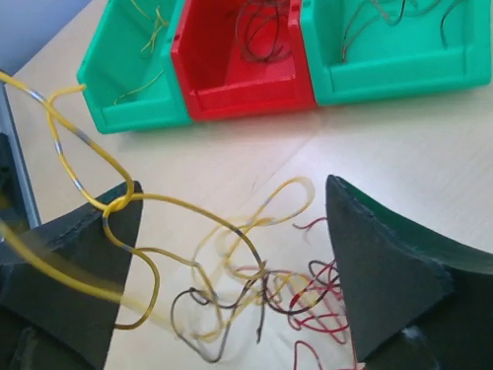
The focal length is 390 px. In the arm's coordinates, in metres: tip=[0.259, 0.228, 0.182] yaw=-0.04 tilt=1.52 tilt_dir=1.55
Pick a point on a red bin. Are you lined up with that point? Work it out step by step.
Red bin: pixel (239, 54)
Spot straight below the gripper: (336, 289)
Gap right in the image ≈ -0.065 m
Gap up in the image ≈ 0.246 m
Image right, in the arm's axes = (cos(yaw), sin(yaw)) = (cos(-0.04), sin(-0.04)) = (0.999, -0.040)
Image up, in the arm's axes = (-sin(yaw), cos(yaw)) = (0.040, 0.999)
Move = gap right × image right + gap up × image up = -0.065 × (0.999, -0.040) + 0.246 × (0.040, 0.999) = (-0.055, 0.248) m
New position = tip + move = (0.259, 0.228) + (-0.055, 0.248) = (0.204, 0.476) m
Length of the move = √((-0.055)² + 0.248²) = 0.254 m
Lined up (within 0.02 m)? 0.254 ≥ 0.02, so no
